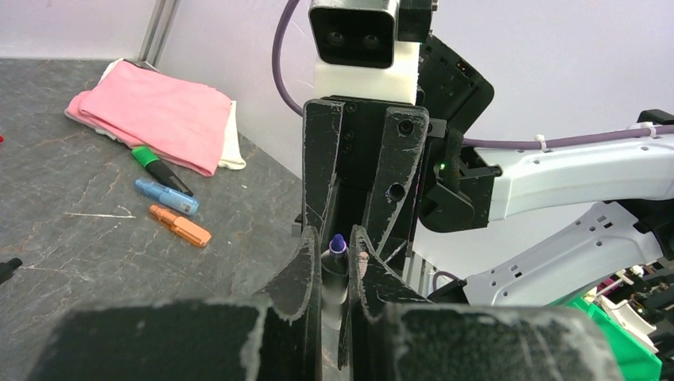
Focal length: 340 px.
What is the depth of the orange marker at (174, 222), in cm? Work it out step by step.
True size ≈ 8.6 cm
Edge pixels: (149, 207), (207, 242)
Size in the image = √((207 - 149)² + (242 - 207)²) = 68 px
Depth = focal length · true size / size in the image = 340 · 8.6 / 68 = 43.0 cm
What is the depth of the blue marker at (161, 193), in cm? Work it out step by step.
True size ≈ 8.6 cm
Edge pixels: (135, 182), (196, 209)
Size in the image = √((196 - 135)² + (209 - 182)²) = 67 px
Depth = focal length · true size / size in the image = 340 · 8.6 / 67 = 43.6 cm
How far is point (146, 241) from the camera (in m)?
0.409
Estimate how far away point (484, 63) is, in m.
0.600
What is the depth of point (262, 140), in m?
0.774
